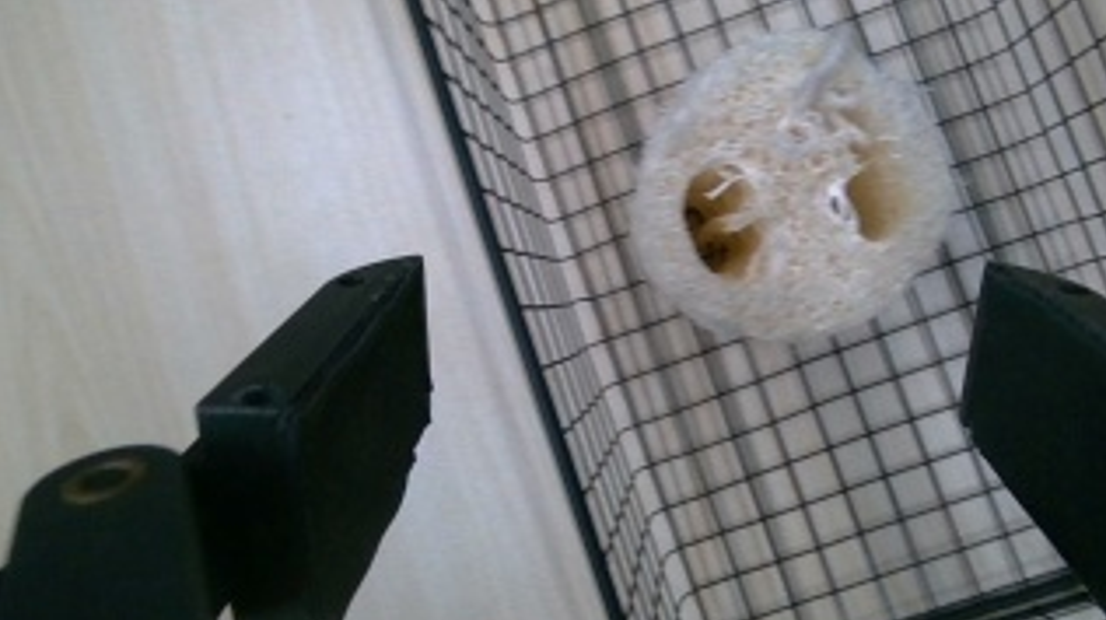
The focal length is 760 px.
Which lateral direction should the loofah be displaced in so that it is horizontally centred in the frame, the camera remaining stationary?
=> left
Would the loofah be too wide to fit between fingers spread 3 cm apart?
=> yes
Moving the basket at (810,534) toward the loofah: up or down, as seen in the picture?
=> up
